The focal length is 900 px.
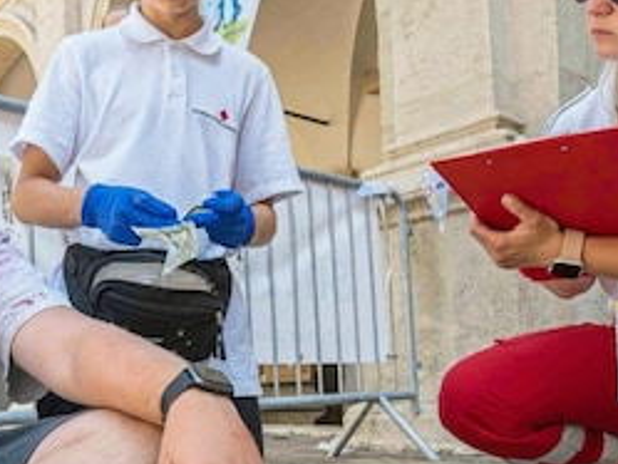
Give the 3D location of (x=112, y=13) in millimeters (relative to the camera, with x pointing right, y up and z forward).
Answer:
(-523, 580, 2357)

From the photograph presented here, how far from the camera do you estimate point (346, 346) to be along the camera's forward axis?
185 inches

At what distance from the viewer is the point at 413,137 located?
4930 millimetres

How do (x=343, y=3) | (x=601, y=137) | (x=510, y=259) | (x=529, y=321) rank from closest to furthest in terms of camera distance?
1. (x=601, y=137)
2. (x=510, y=259)
3. (x=529, y=321)
4. (x=343, y=3)

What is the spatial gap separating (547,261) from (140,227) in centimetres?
78

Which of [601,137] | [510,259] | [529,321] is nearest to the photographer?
[601,137]

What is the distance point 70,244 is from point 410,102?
324 centimetres

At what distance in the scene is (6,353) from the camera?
4.85ft

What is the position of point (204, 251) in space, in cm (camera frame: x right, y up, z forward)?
(-23, -4, 191)

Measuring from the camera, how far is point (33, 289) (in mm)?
1514

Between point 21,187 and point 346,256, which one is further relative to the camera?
point 346,256

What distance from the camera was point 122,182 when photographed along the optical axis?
79.0 inches

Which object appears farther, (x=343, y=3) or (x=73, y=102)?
(x=343, y=3)

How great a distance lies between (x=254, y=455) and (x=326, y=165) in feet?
32.7

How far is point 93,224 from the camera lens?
1757 mm

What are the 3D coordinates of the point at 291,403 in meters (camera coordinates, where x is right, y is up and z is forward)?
(-0.09, -0.82, 4.30)

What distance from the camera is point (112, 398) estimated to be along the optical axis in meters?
1.25

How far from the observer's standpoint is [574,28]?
467 cm

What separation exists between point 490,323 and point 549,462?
8.45 feet

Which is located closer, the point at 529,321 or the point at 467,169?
the point at 467,169

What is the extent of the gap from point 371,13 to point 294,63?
117 centimetres

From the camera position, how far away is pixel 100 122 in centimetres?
205

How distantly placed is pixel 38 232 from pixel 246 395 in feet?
6.14
